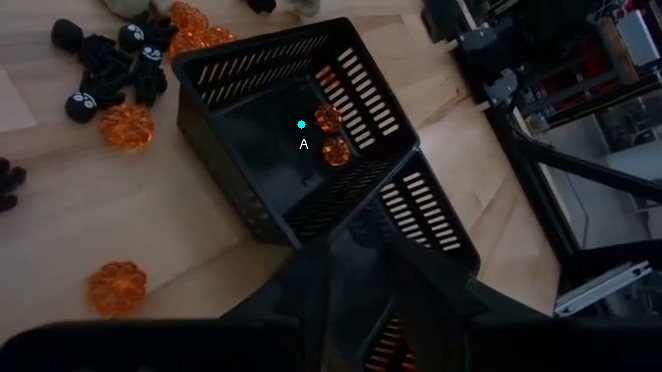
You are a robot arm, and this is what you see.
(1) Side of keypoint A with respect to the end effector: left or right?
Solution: Keypoint A? left.
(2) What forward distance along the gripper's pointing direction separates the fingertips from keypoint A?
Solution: About 16.6 centimeters along the axis.
